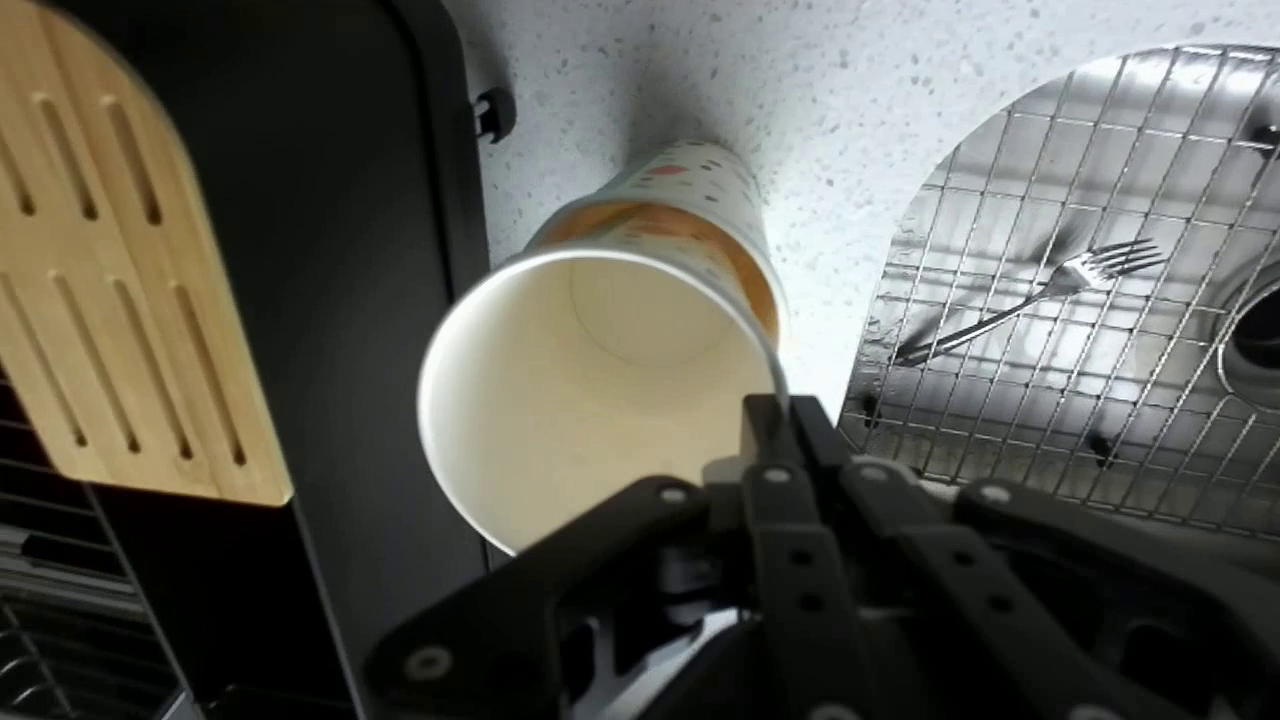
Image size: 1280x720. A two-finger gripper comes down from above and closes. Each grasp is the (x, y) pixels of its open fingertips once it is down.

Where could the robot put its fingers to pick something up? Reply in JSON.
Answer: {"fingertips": [[1056, 316], [1065, 231]]}

